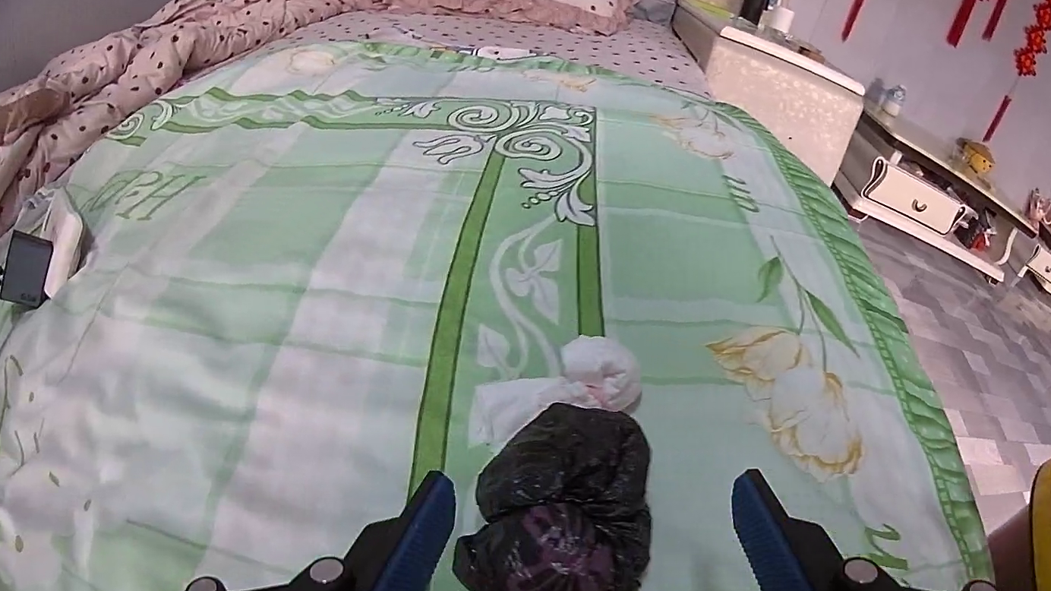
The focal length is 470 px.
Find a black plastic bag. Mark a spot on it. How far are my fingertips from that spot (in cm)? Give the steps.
Where the fingertips would meet: pixel (594, 476), depth ≈ 13.1 cm
Black plastic bag: pixel (561, 548), depth ≈ 14.6 cm
Ahead = object depth - fingertip depth = 14.6 - 13.1 = 1.5 cm
Right of the fingertips ≈ -1.1 cm
Down from the fingertips ≈ 3.0 cm
Distance = √(ahead² + right² + down²) = √(1.5² + (-1.1)² + 3.0²) = 3.5 cm
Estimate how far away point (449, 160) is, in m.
0.382
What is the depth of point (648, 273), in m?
0.317
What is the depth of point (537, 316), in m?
0.280
